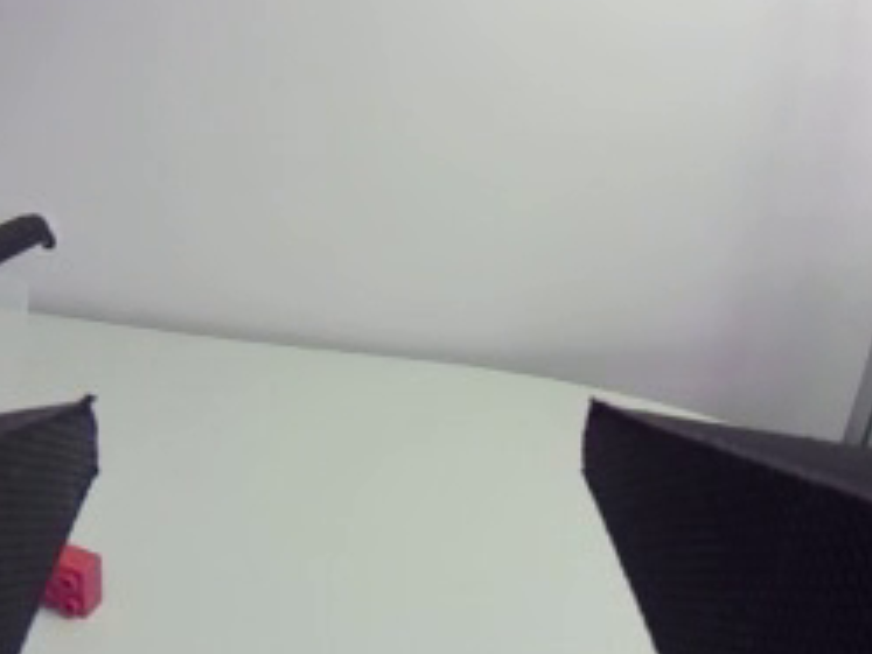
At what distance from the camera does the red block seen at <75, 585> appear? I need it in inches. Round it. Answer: 14 inches
